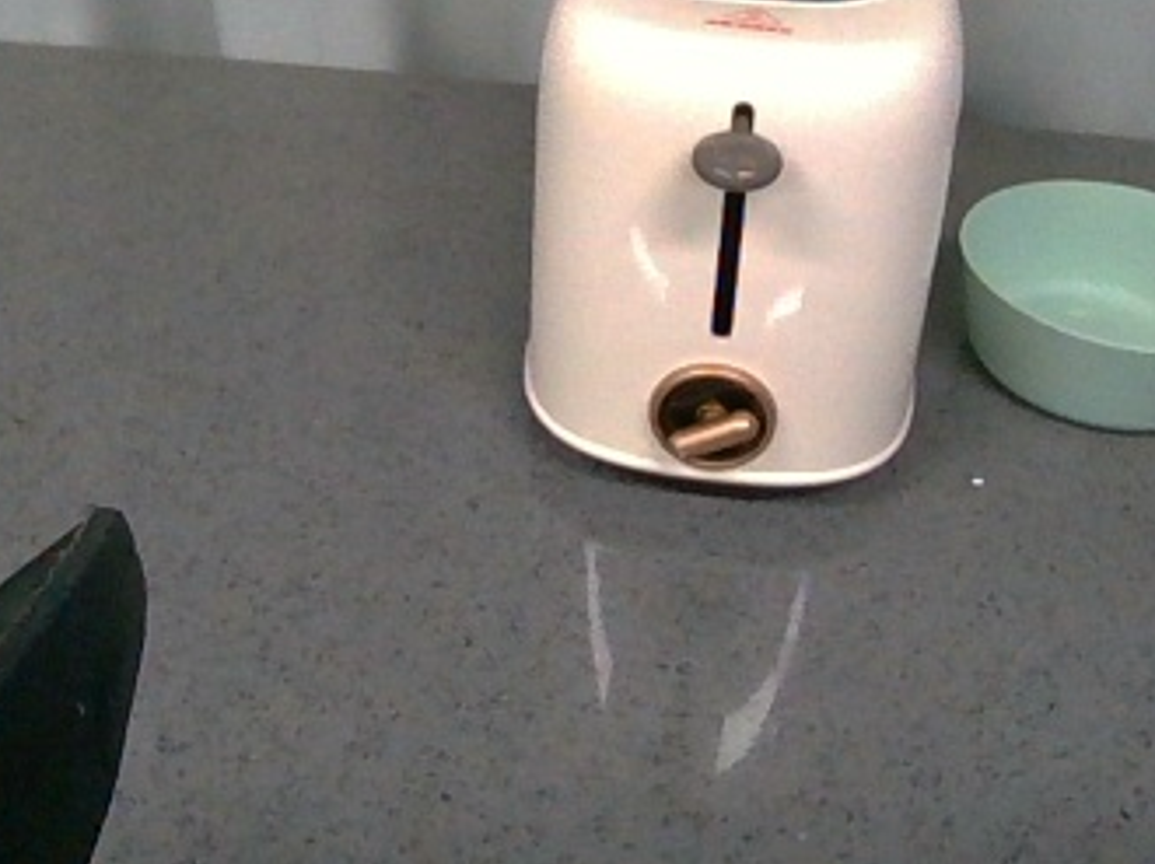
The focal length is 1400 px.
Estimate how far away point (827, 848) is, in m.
0.353
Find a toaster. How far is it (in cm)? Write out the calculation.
Location: (747, 141)
Edge pixels: (536, 141), (947, 185)
Span in the image = sqrt((947 - 536)**2 + (185 - 141)**2) = 413 px
Actual span ~ 11.9 cm
Depth = focal length * actual span / span in the image = 1400 * 11.9 / 413 = 40.3 cm
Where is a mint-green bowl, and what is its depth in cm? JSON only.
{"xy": [1128, 306], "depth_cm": 56.5}
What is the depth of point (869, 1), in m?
0.406
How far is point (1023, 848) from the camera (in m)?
0.354
